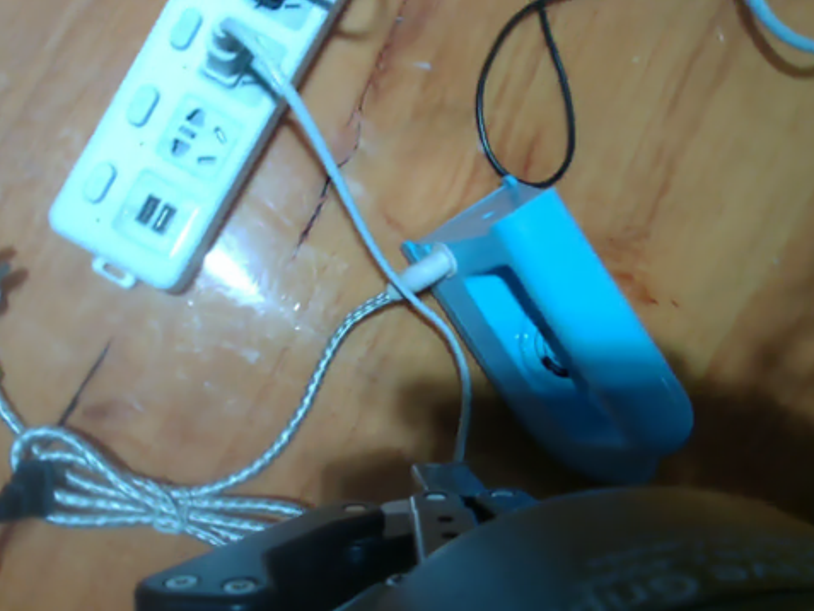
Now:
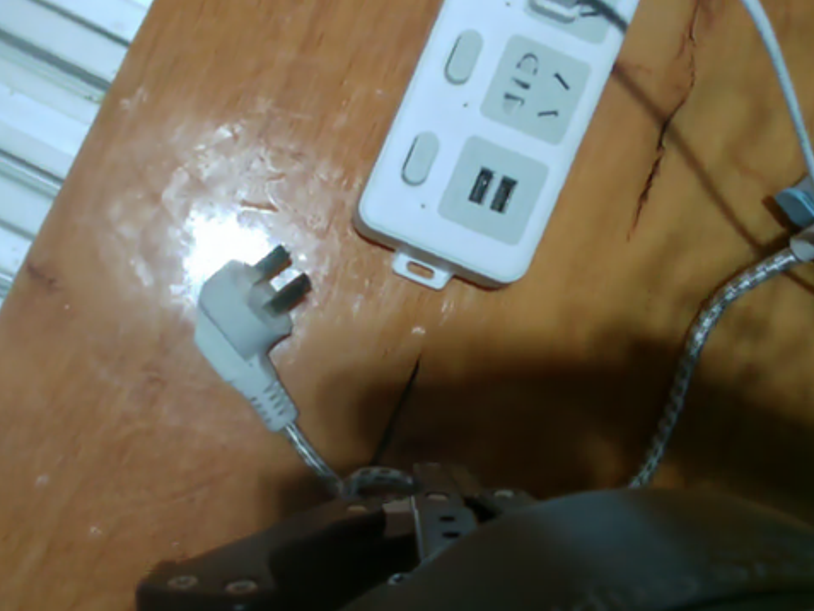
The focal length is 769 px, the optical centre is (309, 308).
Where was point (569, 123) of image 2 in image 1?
[222, 169]
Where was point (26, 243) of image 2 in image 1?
out of view
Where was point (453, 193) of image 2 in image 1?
[124, 213]
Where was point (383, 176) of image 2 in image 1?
[68, 193]
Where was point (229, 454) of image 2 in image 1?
out of view
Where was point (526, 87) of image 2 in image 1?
[192, 136]
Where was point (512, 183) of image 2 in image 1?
[173, 210]
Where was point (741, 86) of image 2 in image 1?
[396, 152]
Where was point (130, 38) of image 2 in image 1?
out of view
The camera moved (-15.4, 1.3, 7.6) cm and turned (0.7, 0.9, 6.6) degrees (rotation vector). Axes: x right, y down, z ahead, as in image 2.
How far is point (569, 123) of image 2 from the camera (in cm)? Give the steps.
Same point in image 1: (222, 169)
Lens distortion: small
Corrected for the turn = (222, 169) rotated by (-0.7, -0.9, -6.6) degrees = (195, 190)
Disparity in x = 195 − 569 = -374 px
Pixels from centre = 195 − 309 = -114 px
Depth = (focal length × move right − pixels from centre × move ahead) ÷ disparity = (769 × (-15.4) − (-114) × 7.6) ÷ (-374) = (-11842.6 − (-866.4)) ÷ (-374) = -10976.2 ÷ (-374) = 29.3 cm
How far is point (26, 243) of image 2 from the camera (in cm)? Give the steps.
Same point in image 1: out of view, so can't triangulate
Estimated depth ≈ 32.2 cm
